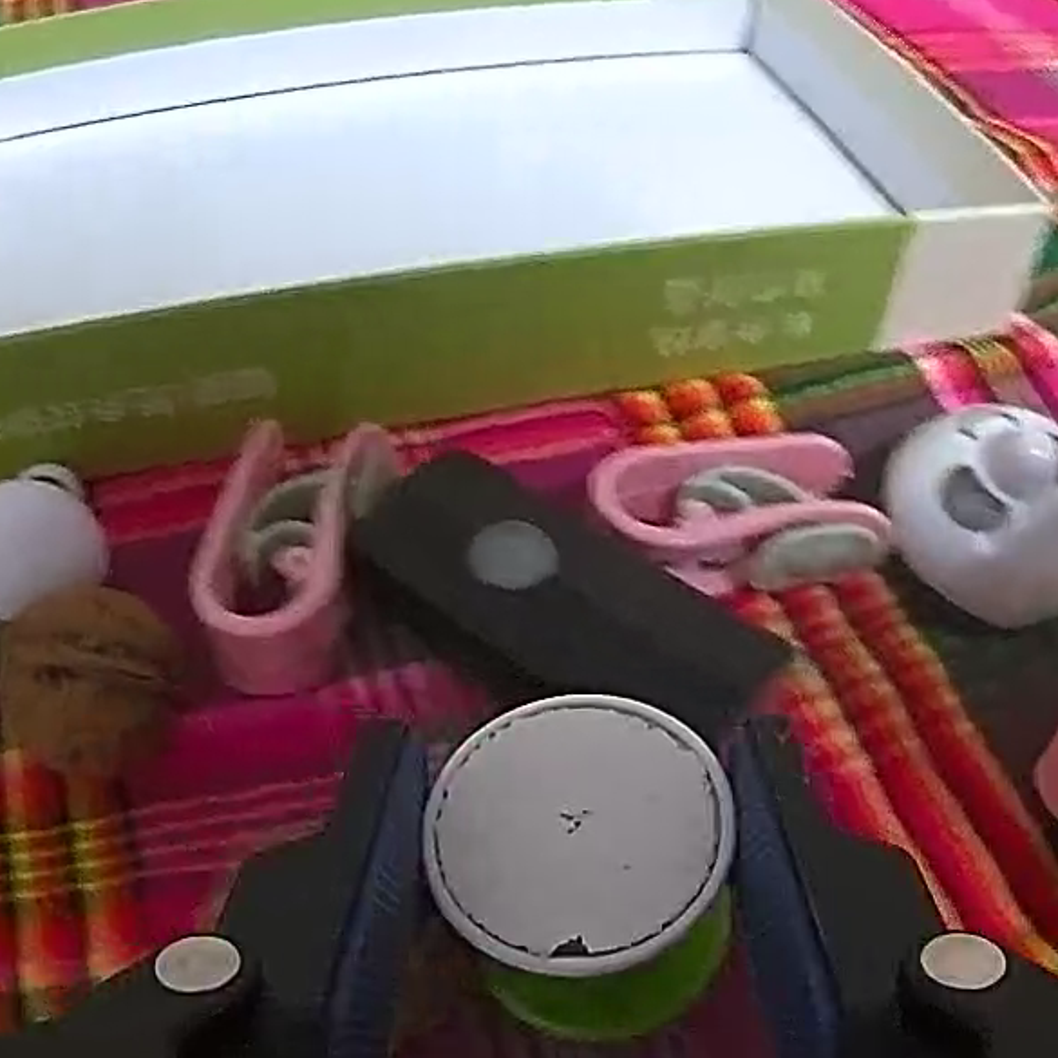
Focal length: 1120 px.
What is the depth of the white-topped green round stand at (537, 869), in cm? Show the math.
Real size: about 2.7 cm
Edges: (425, 869), (733, 869)
Apparent size = 733 - 425 = 308 px
Distance from the camera = focal length * real size / apparent size = 1120 * 2.7 / 308 = 9.8 cm
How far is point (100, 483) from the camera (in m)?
0.190
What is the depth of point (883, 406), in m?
0.218
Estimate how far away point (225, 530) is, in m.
0.165
